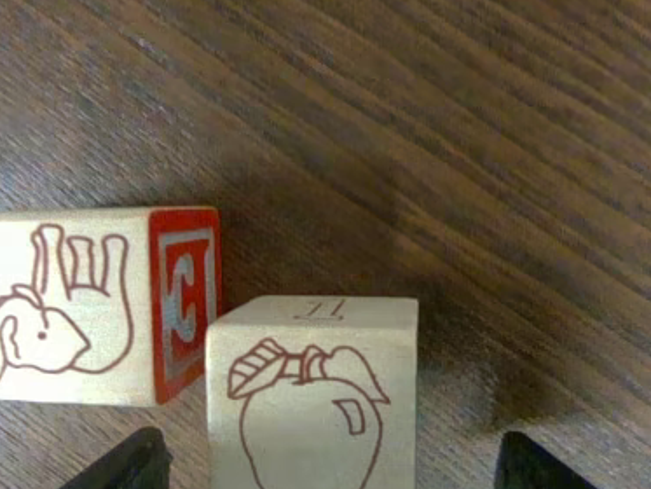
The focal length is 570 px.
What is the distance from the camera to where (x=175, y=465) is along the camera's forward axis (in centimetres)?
11.7

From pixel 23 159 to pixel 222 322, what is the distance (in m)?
0.066

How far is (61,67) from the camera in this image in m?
0.116

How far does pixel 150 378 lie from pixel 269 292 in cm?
3.3

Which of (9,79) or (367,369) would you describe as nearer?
(367,369)

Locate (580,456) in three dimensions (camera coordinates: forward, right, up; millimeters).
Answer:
(104, 47, -39)

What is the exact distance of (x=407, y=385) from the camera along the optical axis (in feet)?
0.254

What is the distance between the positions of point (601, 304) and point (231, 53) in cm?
8.4

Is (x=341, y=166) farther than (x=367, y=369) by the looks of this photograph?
Yes

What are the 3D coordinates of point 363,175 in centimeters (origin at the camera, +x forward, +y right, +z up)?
(10.7, 0.7, 1.3)

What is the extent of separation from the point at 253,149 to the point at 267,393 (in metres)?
0.050

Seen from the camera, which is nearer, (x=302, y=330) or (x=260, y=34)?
(x=302, y=330)

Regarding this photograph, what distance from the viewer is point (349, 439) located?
7.9cm

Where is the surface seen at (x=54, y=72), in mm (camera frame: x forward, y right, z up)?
(117, -56, 35)

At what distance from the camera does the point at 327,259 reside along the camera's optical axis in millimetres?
109

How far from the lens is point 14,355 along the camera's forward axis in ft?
0.289

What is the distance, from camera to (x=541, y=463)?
7.8 cm

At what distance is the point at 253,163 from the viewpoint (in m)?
0.111

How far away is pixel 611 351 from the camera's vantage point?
0.102 meters

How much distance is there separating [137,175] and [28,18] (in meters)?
0.040

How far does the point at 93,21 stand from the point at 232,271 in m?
0.058
